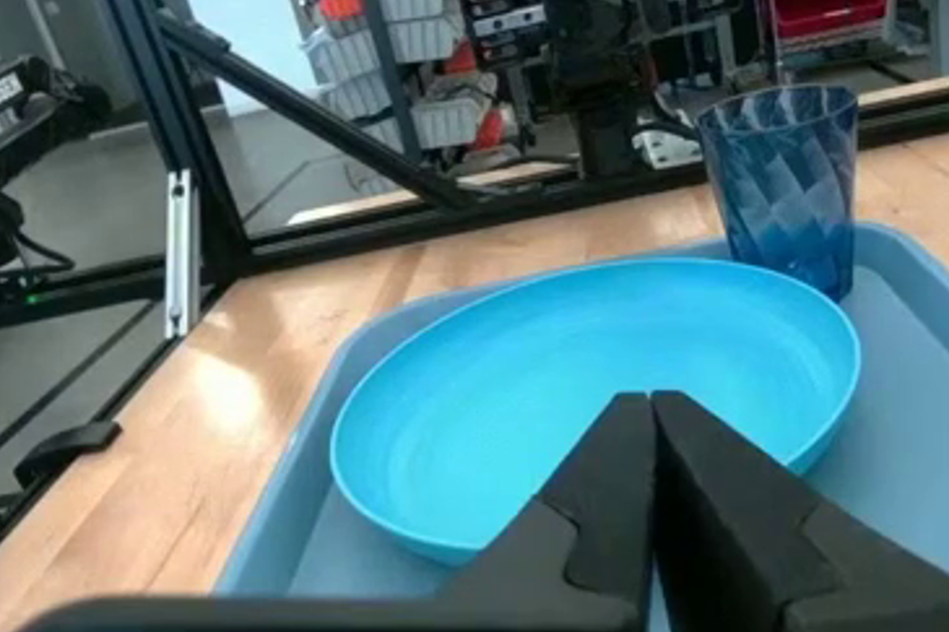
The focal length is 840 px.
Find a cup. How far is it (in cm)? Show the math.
Pixel: (783, 185)
Opposite edges: (716, 192), (854, 192)
Size in the image = 854 - 716 = 138 px
Physical size ≈ 7.3 cm
Depth = focal length * physical size / size in the image = 840 * 7.3 / 138 = 44.4 cm
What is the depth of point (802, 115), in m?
0.47
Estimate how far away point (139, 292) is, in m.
0.74
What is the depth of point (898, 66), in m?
3.60
